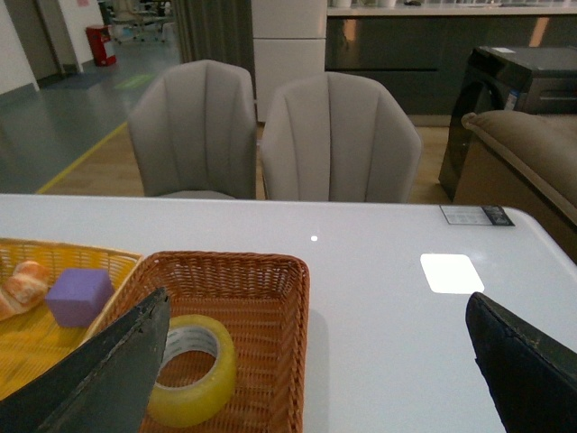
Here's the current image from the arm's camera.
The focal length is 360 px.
does the basket near <271, 353> exceed 95cm in distance from the camera
Format: JSON -> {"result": false}
Relative to the camera, is the point at <327, 142> nearer than the tape near <194, 389>? Format: JSON -> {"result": false}
Please tell me the depth of the point at <373, 254> as seen from the camera. [cm] Format: JSON -> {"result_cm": 67.5}
How far away from the viewer does the point at <327, 112> sit? [cm] Format: JSON -> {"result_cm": 103.9}
